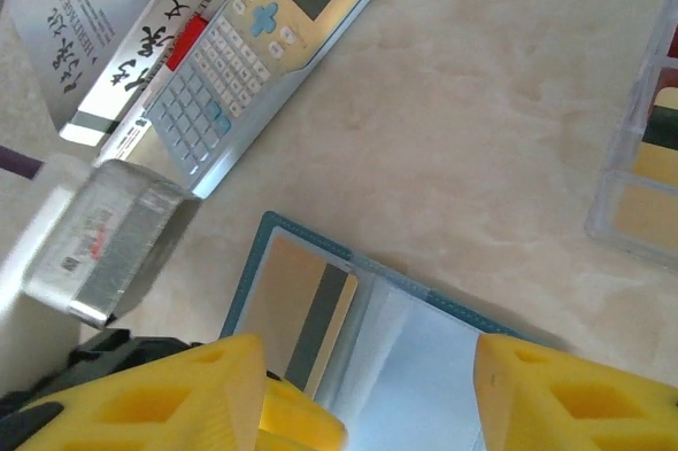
Tell me the horizontal and vertical moves to align the end effector with the silver-gold pocket calculator. In cm, please. Round it. Don't use digits.
Answer:
Left: seven centimetres / up: three centimetres
Would the hand remain short of the silver-gold pocket calculator following a 10 centimetres forward move along its axis?
Answer:
Yes
